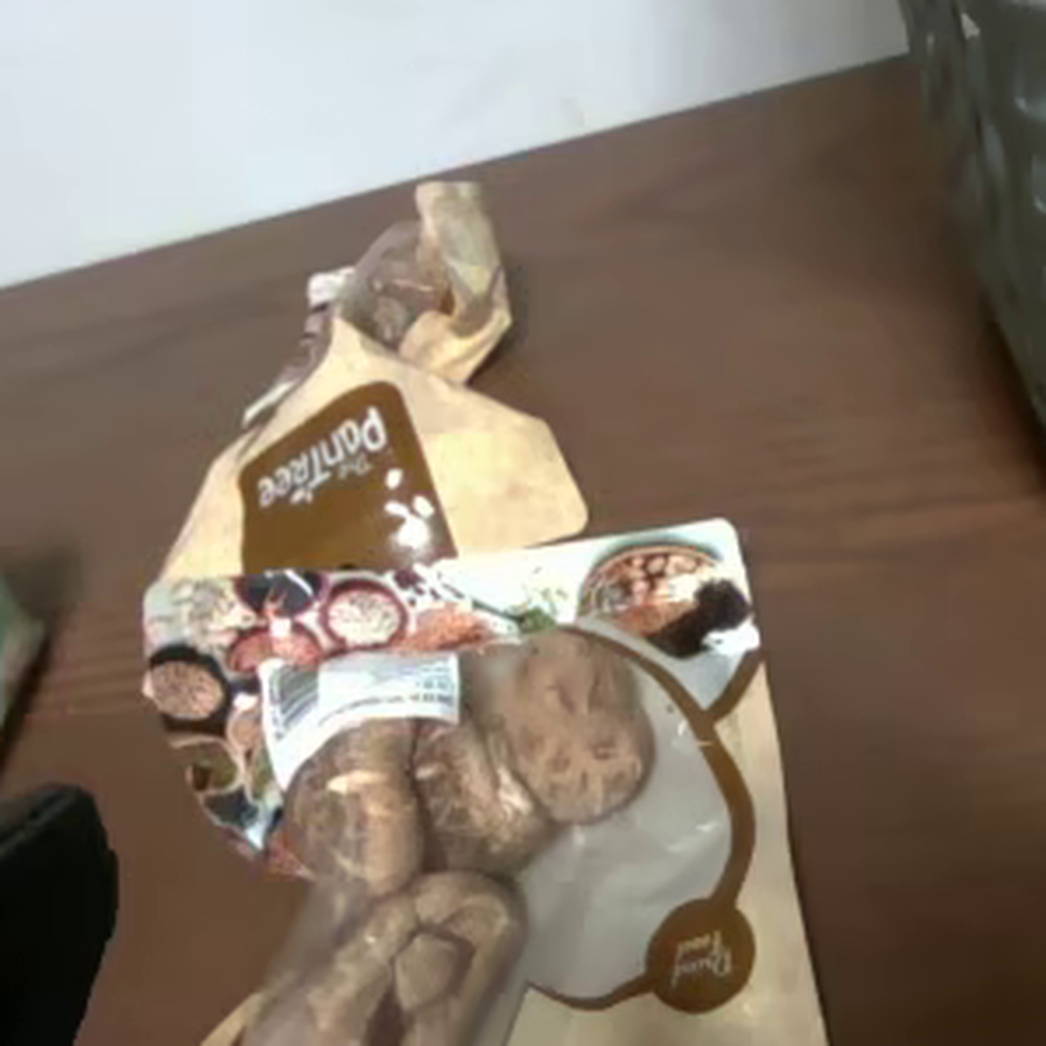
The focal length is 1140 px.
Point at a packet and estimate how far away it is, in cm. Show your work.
Position in the image: (481, 732)
Edge pixels: (236, 845), (780, 796)
Apparent span = sqrt((780 - 236)^2 + (845 - 796)^2) = 546 px
True span: about 12.7 cm
Distance = focal length * true span / apparent span = 1140 * 12.7 / 546 = 26.5 cm
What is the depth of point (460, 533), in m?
0.350
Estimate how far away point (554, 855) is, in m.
0.263
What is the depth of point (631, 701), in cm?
28.6
